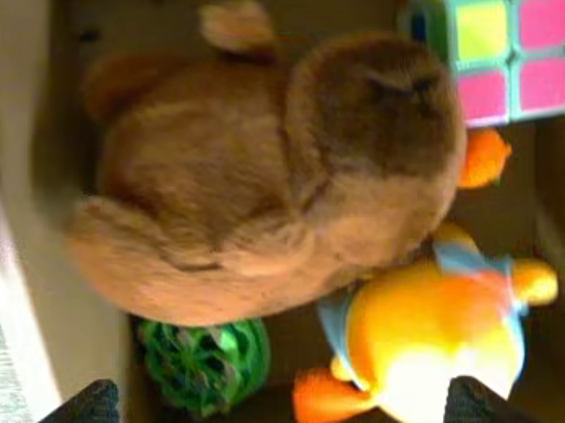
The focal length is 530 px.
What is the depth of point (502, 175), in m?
0.231
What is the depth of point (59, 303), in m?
0.150
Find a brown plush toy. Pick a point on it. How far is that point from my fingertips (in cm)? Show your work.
Where the fingertips would meet: pixel (285, 406), depth ≈ 9.5 cm
Brown plush toy: pixel (278, 172), depth ≈ 14.5 cm
Ahead = object depth − fingertip depth = 14.5 − 9.5 = 5.0 cm
Right of the fingertips ≈ -0.2 cm
Down from the fingertips ≈ -4.7 cm
Distance = √(ahead² + right² + down²) = √(5.0² + (-0.2)² + (-4.7)²) = 6.9 cm
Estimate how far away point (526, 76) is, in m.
0.160
